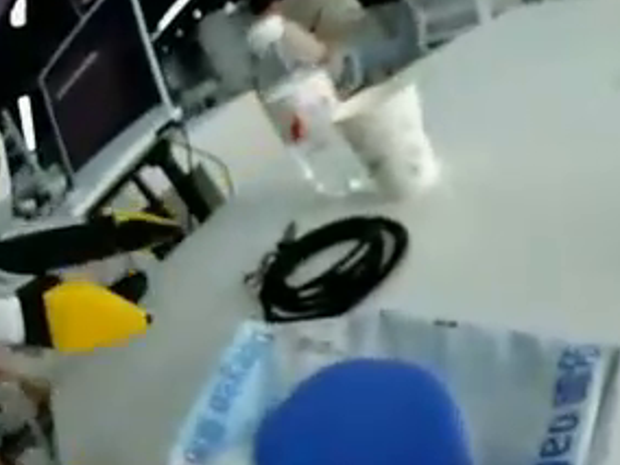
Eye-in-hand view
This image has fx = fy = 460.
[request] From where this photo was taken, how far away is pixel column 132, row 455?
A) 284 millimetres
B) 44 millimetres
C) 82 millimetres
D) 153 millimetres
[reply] A
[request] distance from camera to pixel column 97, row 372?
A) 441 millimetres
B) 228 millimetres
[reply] A
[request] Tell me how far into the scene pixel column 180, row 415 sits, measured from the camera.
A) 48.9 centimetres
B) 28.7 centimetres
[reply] B
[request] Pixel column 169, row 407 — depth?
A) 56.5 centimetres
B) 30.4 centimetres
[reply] B
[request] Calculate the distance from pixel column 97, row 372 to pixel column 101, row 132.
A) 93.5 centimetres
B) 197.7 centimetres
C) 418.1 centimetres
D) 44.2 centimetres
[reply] D
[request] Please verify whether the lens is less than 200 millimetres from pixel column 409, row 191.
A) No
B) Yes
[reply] A
